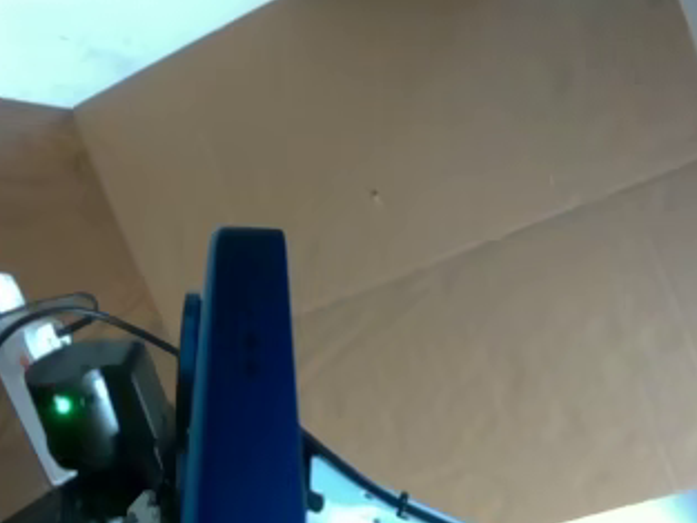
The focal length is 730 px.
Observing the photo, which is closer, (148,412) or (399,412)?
(148,412)

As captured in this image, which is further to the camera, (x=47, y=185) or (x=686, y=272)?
(x=686, y=272)

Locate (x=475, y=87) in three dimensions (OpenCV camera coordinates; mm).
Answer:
(155, -220, 968)

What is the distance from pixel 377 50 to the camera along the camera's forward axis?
0.969 meters

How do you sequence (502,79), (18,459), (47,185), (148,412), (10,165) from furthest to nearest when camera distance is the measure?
(502,79)
(47,185)
(10,165)
(18,459)
(148,412)

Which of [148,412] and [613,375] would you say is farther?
[613,375]

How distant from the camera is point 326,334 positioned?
104.1cm

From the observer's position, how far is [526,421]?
1035 mm

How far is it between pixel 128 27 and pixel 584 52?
552 mm

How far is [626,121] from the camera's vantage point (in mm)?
959

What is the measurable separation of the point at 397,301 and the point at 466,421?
7.65 inches

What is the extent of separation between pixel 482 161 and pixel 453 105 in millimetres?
81

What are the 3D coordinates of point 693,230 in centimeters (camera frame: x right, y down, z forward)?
(41.5, -3.7, 97.1)

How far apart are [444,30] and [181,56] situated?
35.2 centimetres

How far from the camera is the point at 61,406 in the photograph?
1.243 ft

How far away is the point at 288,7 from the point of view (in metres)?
0.971

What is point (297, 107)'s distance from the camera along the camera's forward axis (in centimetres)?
99.2

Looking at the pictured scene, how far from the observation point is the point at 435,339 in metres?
1.029

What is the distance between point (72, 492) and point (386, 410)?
0.694 metres

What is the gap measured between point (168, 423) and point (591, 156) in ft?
2.364

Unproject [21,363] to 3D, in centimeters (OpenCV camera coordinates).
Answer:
(-29.1, 9.1, 60.6)

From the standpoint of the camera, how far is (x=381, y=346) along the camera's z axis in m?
1.038

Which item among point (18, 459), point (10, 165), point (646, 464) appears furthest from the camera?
point (646, 464)
